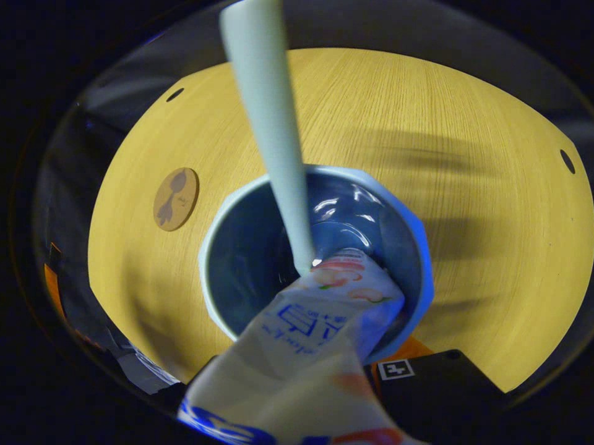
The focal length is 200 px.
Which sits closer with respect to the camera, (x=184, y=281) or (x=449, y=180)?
(x=449, y=180)

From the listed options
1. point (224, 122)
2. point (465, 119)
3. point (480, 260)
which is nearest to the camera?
point (480, 260)

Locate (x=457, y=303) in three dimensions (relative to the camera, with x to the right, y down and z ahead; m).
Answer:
(0.135, 0.081, 0.116)

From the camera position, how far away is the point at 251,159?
196 mm

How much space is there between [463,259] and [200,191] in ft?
0.91

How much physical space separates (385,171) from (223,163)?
0.17 metres

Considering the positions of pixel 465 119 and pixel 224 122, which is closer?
pixel 465 119

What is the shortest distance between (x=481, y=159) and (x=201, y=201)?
310 millimetres

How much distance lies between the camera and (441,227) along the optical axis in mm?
134

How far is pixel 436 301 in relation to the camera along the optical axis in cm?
12.3

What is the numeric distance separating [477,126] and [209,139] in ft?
1.11

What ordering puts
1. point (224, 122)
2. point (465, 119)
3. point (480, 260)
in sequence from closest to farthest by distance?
1. point (480, 260)
2. point (465, 119)
3. point (224, 122)

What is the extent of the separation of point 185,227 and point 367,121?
23.6 centimetres

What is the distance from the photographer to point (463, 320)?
0.11 m

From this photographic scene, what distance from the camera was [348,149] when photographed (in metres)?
0.17

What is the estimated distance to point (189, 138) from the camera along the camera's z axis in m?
0.24

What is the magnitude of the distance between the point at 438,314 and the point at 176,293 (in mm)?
277

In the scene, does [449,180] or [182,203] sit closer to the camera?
[449,180]

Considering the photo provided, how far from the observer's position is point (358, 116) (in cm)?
17.5

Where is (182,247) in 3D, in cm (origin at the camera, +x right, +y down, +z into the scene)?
(-13.3, 3.0, 19.9)

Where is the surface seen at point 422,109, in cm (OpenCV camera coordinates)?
(13.5, -15.1, 15.8)

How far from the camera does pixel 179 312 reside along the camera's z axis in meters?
0.19

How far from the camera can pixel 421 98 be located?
161 mm
